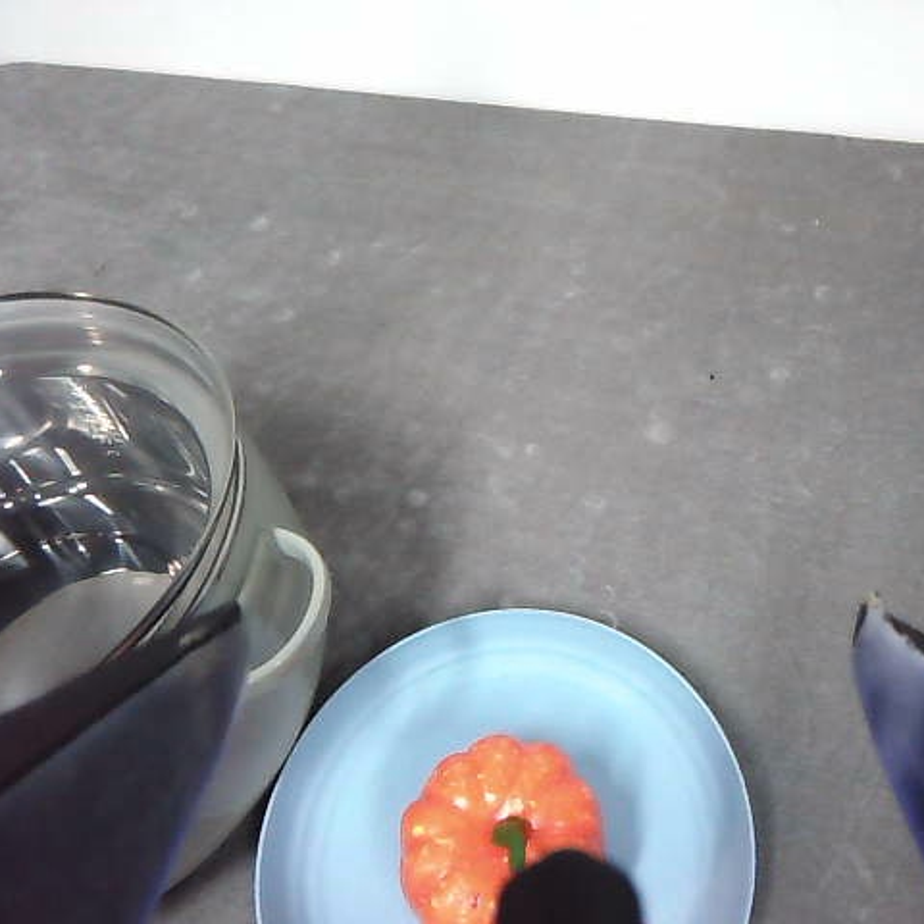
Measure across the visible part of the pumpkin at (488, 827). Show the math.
True size ≈ 7.4 cm
Endpoints: (403, 884), (575, 771)
Size in the image = √((575 − 403)² + (884 − 771)²) = 206 px
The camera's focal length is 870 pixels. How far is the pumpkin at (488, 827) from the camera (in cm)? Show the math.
Distance from the camera = focal length × true size ÷ size in the image = 870 × 7.4 ÷ 206 = 31.3 cm
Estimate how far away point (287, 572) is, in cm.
33.7
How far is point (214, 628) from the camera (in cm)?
11.3
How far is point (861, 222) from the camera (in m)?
0.62
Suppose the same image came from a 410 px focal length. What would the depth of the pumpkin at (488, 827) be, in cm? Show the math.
Distance from the camera = focal length × true size ÷ size in the image = 410 × 7.4 ÷ 206 = 14.7 cm
